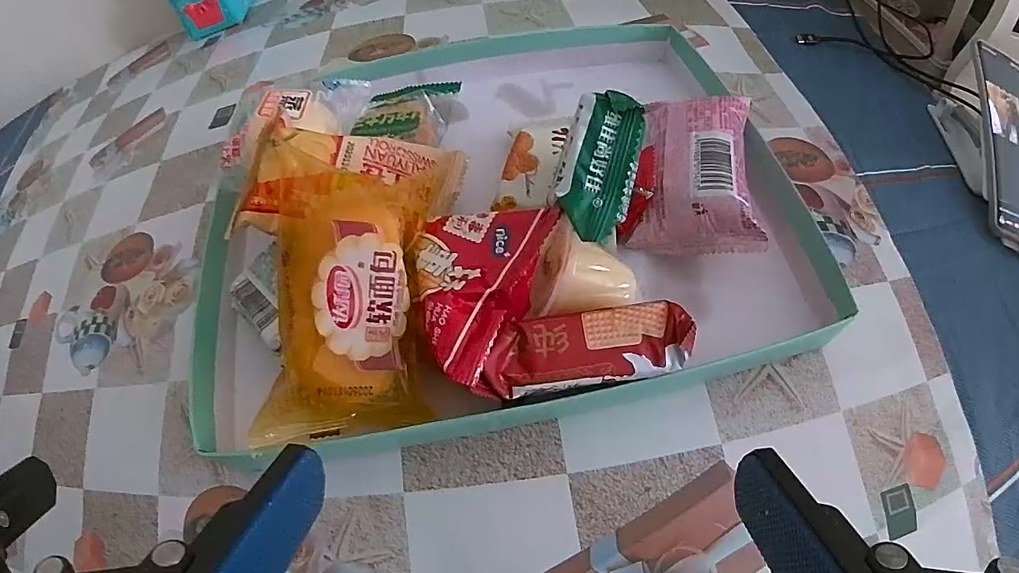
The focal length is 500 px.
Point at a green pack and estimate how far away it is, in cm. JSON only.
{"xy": [598, 163], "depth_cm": 15.7}
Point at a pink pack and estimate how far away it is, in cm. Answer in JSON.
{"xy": [701, 206], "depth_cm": 20.3}
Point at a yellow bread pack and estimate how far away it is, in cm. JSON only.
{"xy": [348, 228], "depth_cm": 15.6}
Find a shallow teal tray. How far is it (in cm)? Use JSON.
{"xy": [768, 178], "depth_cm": 23.5}
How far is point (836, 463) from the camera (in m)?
0.183
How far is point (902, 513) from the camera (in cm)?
16.6
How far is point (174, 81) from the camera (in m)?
0.352
